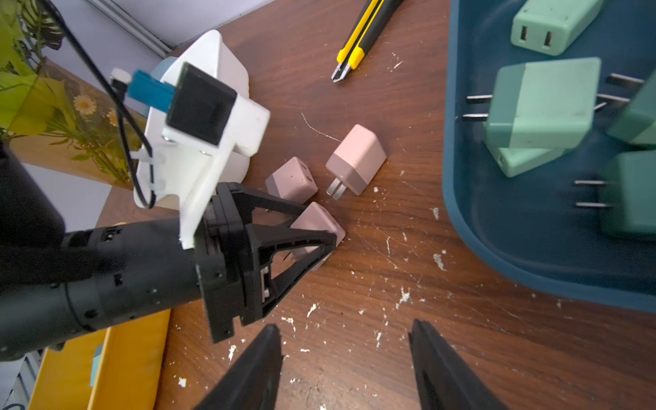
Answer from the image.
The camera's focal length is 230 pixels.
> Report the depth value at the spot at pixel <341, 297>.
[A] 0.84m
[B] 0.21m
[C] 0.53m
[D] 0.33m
B
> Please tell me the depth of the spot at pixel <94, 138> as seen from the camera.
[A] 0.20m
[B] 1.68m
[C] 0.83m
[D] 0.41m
D
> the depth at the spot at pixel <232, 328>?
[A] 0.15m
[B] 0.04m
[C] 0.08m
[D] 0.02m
A
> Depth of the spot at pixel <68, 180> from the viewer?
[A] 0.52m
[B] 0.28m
A
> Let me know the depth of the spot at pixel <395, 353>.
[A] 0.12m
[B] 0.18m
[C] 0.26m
B
